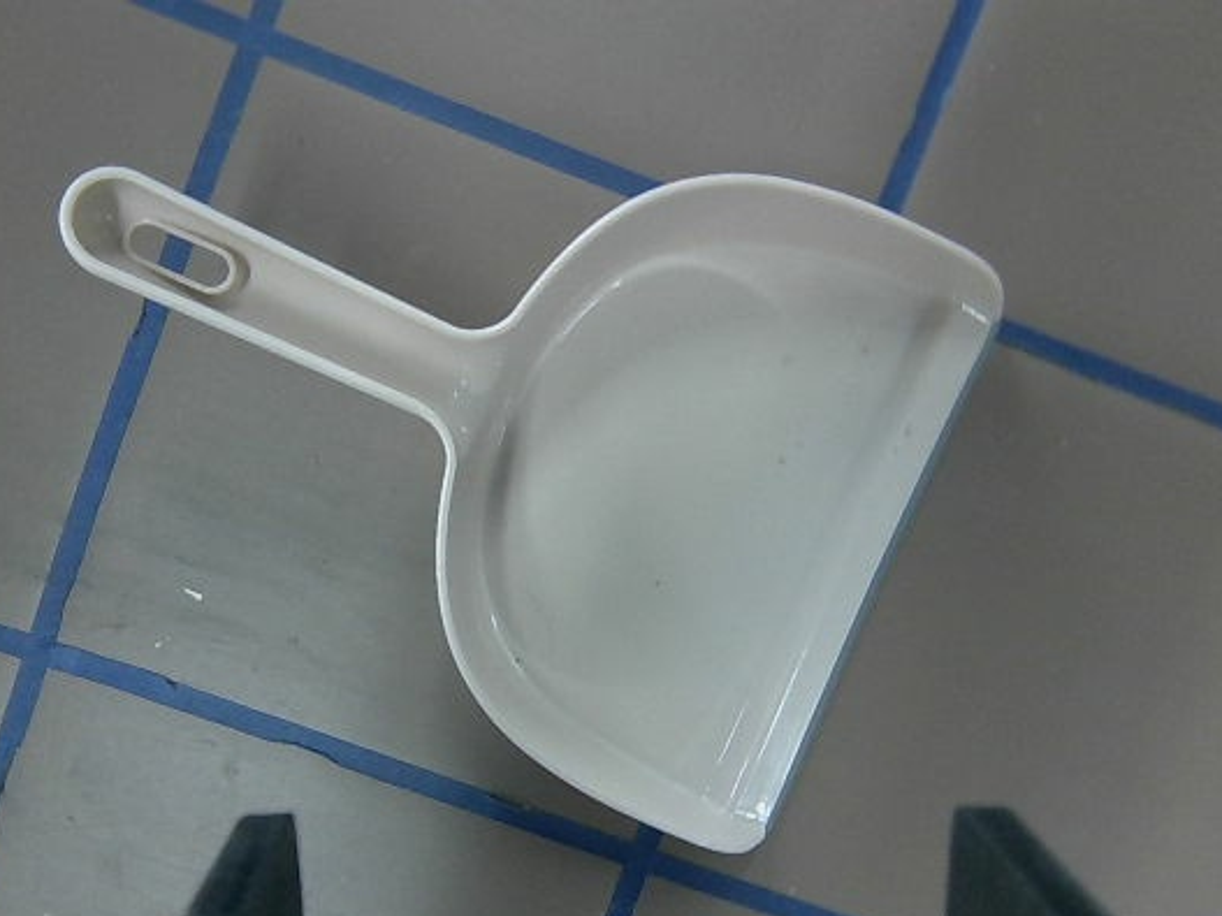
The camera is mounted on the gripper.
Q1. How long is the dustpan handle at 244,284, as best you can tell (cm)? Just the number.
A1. 13.0

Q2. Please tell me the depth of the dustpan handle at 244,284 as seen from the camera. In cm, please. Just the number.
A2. 32.4

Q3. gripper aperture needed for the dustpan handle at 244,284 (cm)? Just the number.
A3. 2.9

